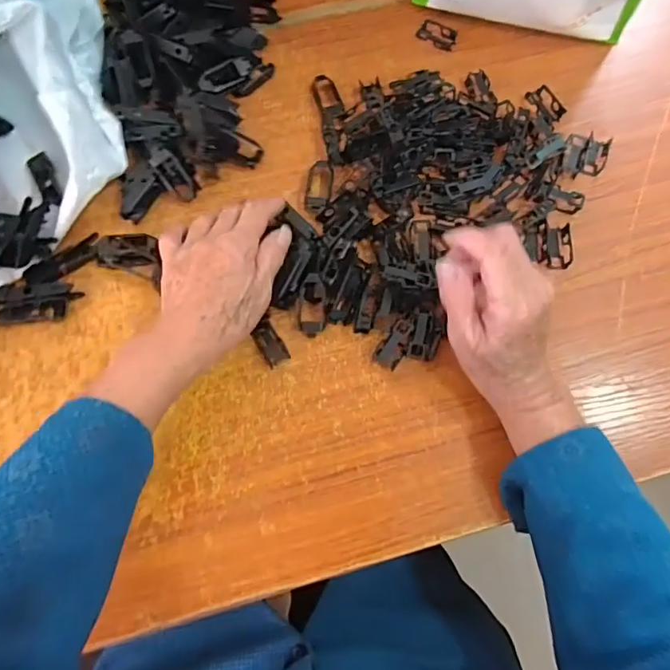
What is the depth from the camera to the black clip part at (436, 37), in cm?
52.1
